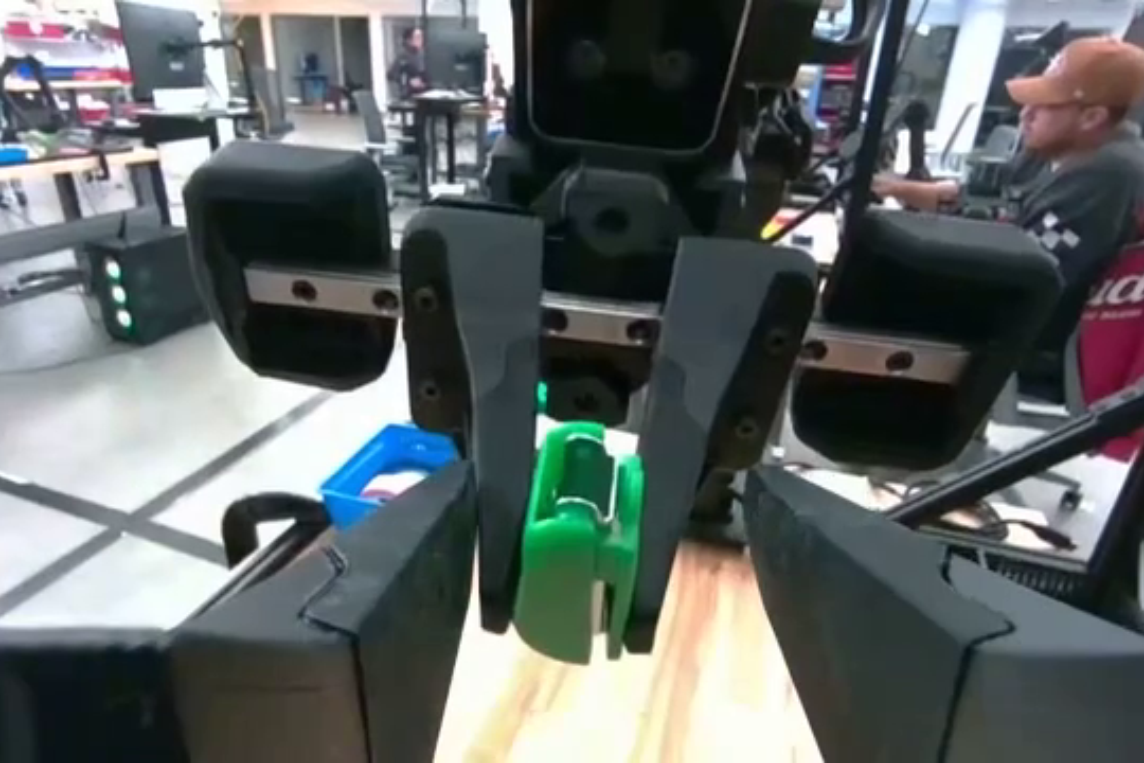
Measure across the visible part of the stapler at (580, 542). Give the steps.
True span ≈ 1.6 cm
Edge pixels: (522, 536), (637, 549)
Span in the image = √((637 − 522)² + (549 − 536)²) = 116 px
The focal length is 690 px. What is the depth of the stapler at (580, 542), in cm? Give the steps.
Distance = focal length × true span / span in the image = 690 × 1.6 / 116 = 9.5 cm
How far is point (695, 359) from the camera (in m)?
0.135
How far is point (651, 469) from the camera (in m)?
0.117
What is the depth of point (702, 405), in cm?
12.8
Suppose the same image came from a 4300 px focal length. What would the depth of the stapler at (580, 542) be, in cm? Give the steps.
Distance = focal length × true span / span in the image = 4300 × 1.6 / 116 = 59.3 cm
